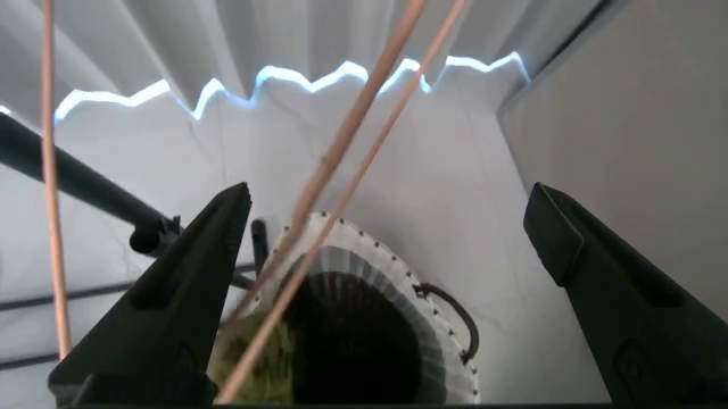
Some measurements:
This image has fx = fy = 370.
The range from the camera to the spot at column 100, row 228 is one hundred three centimetres.
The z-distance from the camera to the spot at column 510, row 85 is one hundred thirty-one centimetres.
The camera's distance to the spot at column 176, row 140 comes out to one hundred twelve centimetres.
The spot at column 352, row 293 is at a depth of ninety-five centimetres.
